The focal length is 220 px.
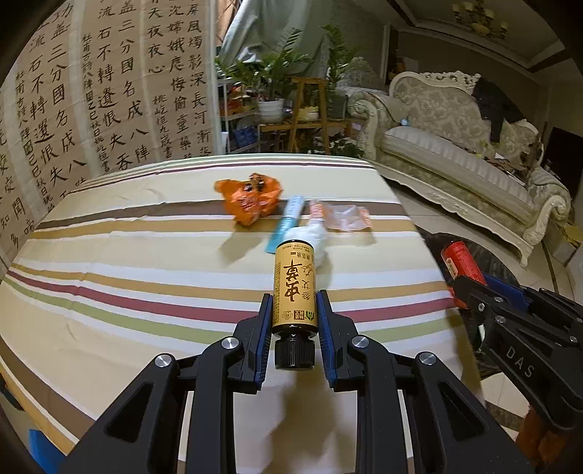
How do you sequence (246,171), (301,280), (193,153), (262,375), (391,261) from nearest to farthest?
(262,375) < (301,280) < (391,261) < (246,171) < (193,153)

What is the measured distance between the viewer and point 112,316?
5.89 inches

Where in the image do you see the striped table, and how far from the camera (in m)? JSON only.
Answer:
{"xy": [109, 277], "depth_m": 0.181}

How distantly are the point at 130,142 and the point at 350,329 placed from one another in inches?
39.59

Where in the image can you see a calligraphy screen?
[90,91]

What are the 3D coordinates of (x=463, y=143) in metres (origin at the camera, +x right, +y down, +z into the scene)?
(1.447, -0.867, 1.353)

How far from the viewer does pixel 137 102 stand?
1.928 feet

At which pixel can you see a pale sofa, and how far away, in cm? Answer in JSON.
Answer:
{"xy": [456, 145], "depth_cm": 121.1}

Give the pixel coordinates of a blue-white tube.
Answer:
[285,222]

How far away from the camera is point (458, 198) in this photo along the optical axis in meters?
1.207

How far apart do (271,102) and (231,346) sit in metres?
1.252

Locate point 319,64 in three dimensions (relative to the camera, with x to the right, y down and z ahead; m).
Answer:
(0.187, -1.341, 1.260)

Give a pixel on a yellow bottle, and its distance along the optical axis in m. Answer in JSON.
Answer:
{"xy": [294, 288], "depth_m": 0.109}

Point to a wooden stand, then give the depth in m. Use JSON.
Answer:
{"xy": [310, 109], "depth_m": 1.108}

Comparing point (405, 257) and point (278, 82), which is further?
point (278, 82)

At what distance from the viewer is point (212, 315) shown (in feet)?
0.540

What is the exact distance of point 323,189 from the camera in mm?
309

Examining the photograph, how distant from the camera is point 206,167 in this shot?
36.7 cm

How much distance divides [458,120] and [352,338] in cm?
215.7

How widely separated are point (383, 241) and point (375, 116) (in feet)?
4.883

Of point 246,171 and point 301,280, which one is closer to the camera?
point 301,280

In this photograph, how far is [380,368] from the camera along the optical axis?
0.200 feet

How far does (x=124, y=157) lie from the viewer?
0.669 metres
